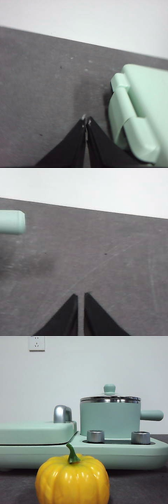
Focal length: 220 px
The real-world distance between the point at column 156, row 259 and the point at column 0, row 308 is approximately 33.0 cm.
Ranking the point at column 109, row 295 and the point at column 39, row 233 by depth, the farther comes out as the point at column 39, row 233.
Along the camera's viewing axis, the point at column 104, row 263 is 43.6 cm out.
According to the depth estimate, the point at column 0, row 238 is 46.4 cm from the camera.
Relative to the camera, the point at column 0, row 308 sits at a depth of 29.6 cm.
